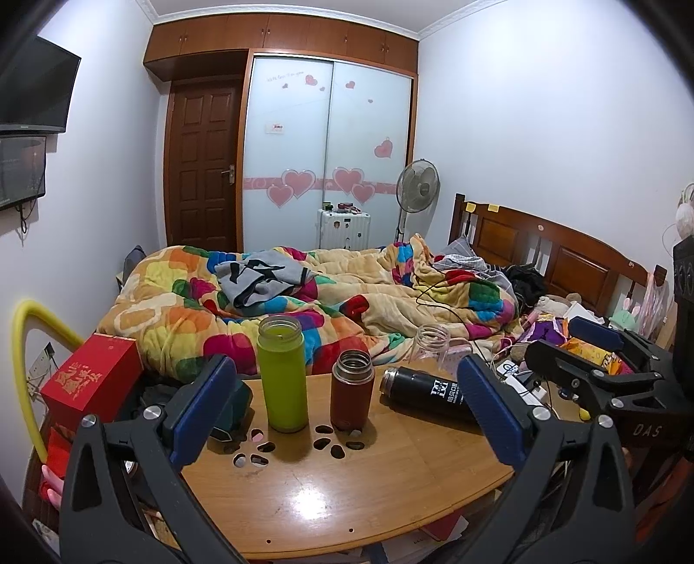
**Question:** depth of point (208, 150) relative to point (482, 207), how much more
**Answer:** 2.4 ft

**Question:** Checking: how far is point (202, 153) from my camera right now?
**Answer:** 7.4 ft

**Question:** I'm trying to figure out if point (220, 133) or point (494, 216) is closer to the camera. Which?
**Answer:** point (494, 216)

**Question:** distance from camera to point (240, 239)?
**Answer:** 7.1 ft

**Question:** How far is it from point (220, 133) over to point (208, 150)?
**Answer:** 0.7 ft

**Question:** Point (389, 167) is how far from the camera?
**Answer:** 7.7 ft

